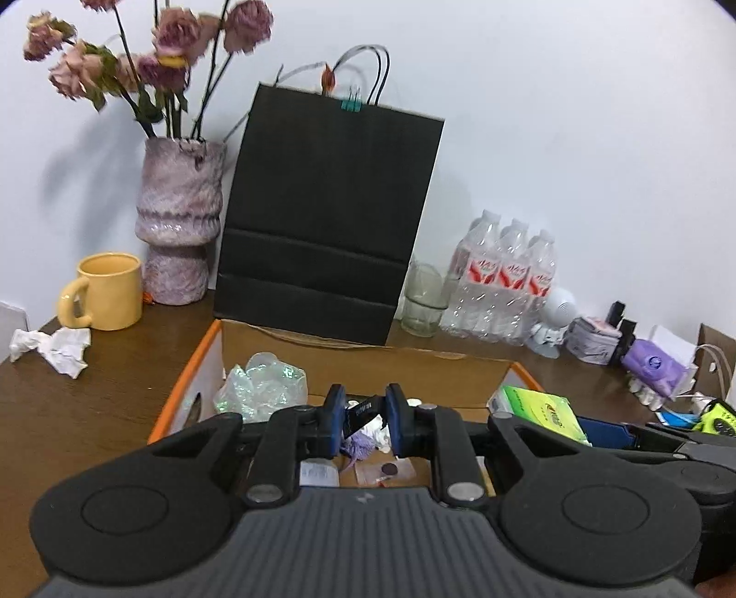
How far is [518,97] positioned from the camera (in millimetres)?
482

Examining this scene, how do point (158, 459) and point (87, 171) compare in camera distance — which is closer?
point (158, 459)

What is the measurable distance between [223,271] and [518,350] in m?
0.525

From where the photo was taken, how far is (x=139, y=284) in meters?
0.380

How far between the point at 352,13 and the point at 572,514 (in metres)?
0.629

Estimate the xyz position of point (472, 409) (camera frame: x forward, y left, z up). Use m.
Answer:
(0.390, -0.127, -0.121)

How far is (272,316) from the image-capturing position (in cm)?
46.9

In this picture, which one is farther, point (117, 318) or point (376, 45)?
point (376, 45)

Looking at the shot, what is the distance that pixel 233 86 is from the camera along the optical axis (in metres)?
0.435

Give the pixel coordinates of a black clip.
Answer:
[361,414]

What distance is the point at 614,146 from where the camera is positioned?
52.3 cm

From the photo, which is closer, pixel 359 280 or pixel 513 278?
pixel 359 280

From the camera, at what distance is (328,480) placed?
206mm

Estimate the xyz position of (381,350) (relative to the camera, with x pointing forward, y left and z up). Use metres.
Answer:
(0.344, -0.014, -0.042)

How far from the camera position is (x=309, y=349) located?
0.335 meters

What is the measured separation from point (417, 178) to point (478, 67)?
0.276m

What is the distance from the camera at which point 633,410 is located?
0.466 m

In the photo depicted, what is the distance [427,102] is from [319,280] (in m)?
0.338
